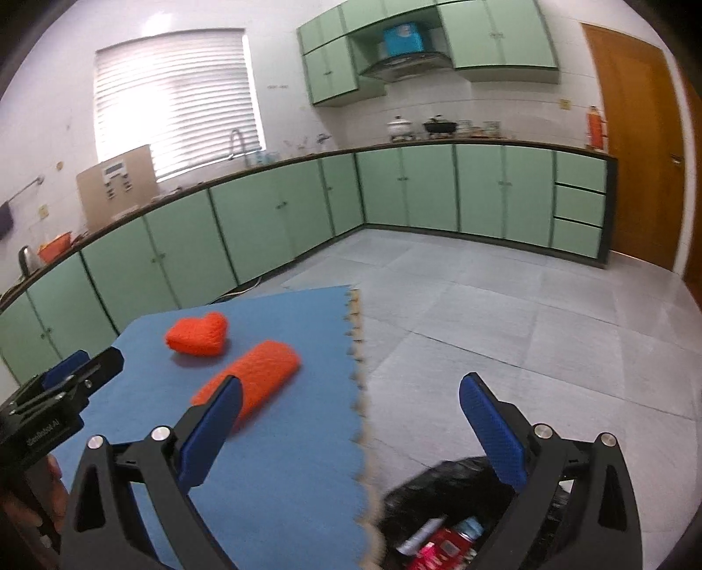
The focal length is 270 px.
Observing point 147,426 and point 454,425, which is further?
point 454,425

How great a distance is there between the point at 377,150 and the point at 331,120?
3.245 ft

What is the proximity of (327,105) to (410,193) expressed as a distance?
4.846 feet

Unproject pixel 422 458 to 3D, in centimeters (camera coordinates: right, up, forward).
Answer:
(19.6, -44.5, 63.7)

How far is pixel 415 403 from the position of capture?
32.13 inches

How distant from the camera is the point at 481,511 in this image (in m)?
0.35

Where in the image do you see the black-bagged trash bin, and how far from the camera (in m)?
(443, 490), 0.329 m

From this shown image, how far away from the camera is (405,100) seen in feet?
6.84

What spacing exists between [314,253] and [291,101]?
1626 mm

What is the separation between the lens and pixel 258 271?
178.2 cm

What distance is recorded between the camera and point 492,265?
1.52 metres

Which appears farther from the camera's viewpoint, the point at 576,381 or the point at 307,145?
the point at 307,145

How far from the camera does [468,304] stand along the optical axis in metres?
1.24

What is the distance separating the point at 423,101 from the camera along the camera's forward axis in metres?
1.98

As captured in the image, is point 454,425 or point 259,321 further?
point 454,425

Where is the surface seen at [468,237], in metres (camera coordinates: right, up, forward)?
(0.900, 0.475, 1.912)

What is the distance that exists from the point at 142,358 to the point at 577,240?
2181 mm

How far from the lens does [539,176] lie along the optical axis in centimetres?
131.1
